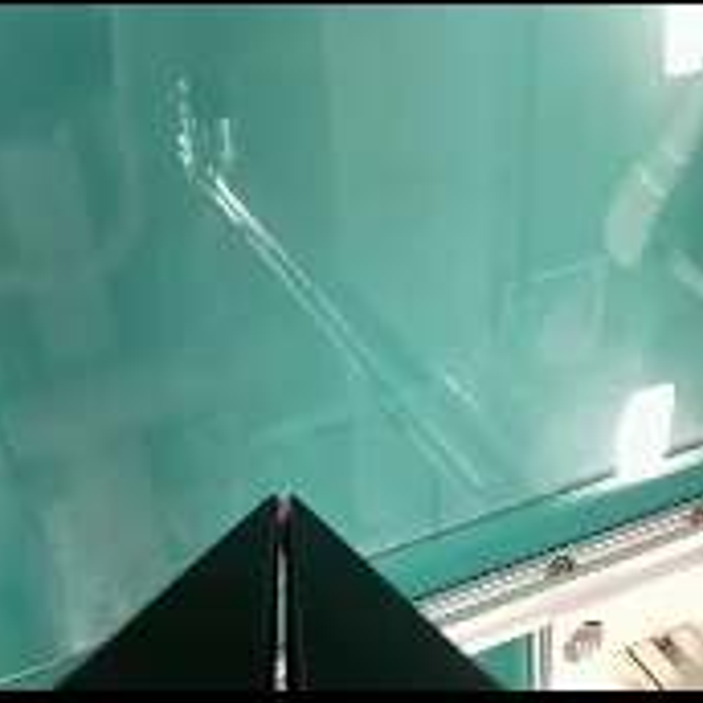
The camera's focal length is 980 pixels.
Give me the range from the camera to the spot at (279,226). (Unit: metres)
about 0.292 m
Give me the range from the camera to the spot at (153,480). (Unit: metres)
about 0.320 m
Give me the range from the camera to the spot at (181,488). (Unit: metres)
about 0.327 m
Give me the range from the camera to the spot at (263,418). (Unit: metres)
about 0.324 m
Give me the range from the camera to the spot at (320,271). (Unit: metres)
about 0.305 m
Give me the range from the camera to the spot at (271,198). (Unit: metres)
about 0.287 m
